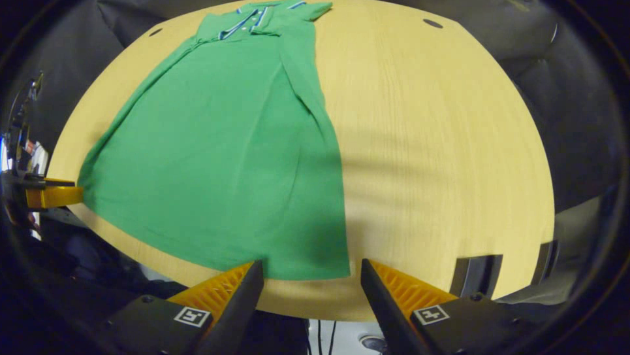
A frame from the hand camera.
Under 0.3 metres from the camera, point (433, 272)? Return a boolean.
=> True
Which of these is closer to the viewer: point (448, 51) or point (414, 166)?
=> Point (414, 166)
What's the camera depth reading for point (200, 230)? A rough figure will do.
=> 0.16 metres
